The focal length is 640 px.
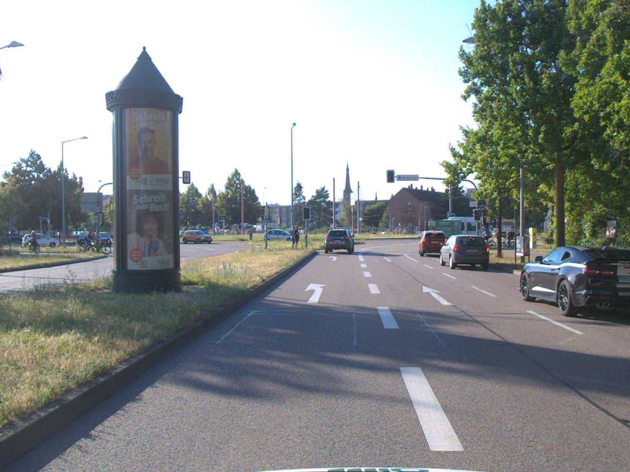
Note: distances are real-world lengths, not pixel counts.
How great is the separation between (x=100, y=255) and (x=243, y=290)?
34.3m

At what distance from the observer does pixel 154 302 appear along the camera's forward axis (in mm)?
11638

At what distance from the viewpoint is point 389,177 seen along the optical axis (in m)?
49.9

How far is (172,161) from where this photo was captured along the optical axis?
14.7 metres

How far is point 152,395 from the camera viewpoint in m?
6.18

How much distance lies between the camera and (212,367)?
7.48 metres

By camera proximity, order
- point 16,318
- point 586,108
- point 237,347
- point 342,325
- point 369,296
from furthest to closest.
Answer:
point 586,108
point 369,296
point 342,325
point 16,318
point 237,347

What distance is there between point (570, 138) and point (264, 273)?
12.5 meters

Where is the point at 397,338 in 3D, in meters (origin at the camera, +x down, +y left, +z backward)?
(1.45, -1.23, -9.44)

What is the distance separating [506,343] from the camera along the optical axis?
354 inches

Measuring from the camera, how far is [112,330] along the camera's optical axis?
850 cm

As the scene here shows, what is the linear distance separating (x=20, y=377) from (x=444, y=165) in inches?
1274

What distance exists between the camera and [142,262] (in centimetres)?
1429

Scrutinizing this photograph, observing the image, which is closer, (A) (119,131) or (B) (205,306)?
(B) (205,306)

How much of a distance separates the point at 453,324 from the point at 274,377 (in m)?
4.84

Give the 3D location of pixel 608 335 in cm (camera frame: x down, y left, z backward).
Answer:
(149, -461, -977)

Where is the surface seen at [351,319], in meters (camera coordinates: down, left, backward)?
(1.44, -0.66, -11.52)

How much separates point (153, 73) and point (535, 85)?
14.2 metres

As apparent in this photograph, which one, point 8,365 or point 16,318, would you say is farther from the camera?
point 16,318

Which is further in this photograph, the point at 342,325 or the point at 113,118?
the point at 113,118

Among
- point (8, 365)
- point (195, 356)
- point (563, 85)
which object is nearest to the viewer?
point (8, 365)

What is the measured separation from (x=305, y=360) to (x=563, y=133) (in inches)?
686

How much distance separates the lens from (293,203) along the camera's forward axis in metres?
53.6
